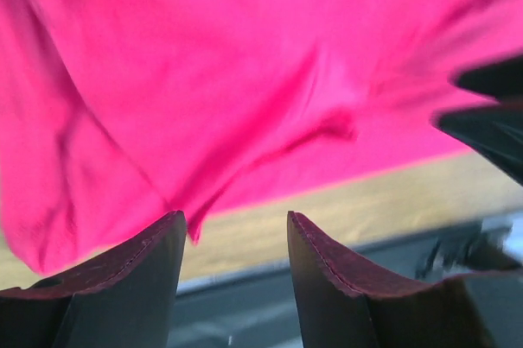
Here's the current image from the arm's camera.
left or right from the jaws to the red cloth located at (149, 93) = Left.
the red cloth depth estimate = 20.3 centimetres.
